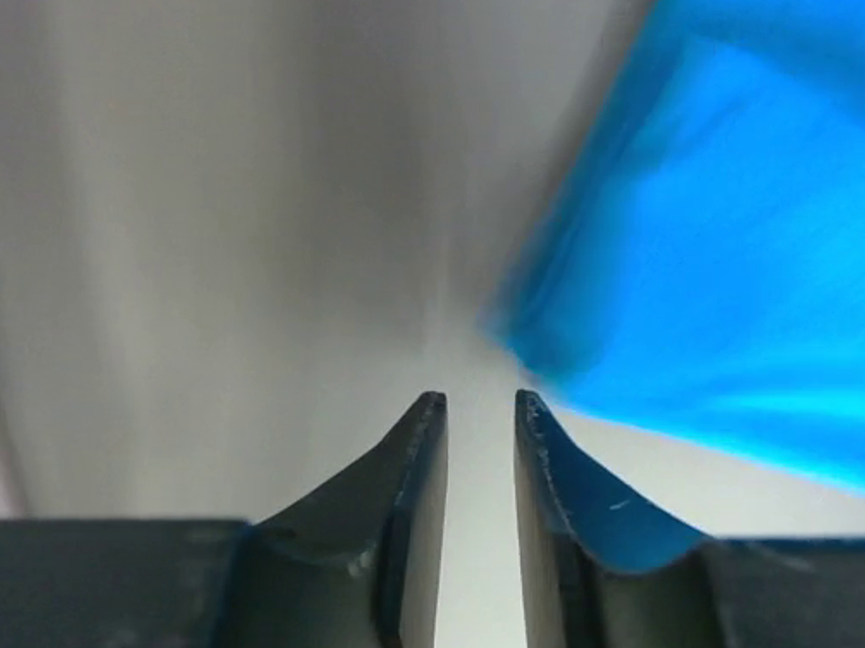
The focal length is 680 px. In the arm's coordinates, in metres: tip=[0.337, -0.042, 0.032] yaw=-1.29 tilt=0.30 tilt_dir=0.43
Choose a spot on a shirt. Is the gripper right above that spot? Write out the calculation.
Shirt: at (810, 250)
Spot straight below the gripper: (482, 360)
Error right in the picture ≈ 0.068 m
Error up in the picture ≈ 0.033 m
Picture right, in the arm's axes = (cos(yaw), sin(yaw)) = (cos(-1.29), sin(-1.29)) = (0.277, -0.961)
Picture up, in the arm's axes = (-sin(yaw), cos(yaw)) = (0.961, 0.277)
Move = error right * picture right + error up * picture up = 0.068 * (0.277, -0.961) + 0.033 * (0.961, 0.277) = (0.051, -0.056) m
Goal = tip + move = (0.337, -0.042) + (0.051, -0.056) = (0.388, -0.098) m
Distance to move = sqrt(0.051^2 + (-0.056)^2) = 0.076 m
Lined up (within 0.02 m)? 0.076 >= 0.02, so no
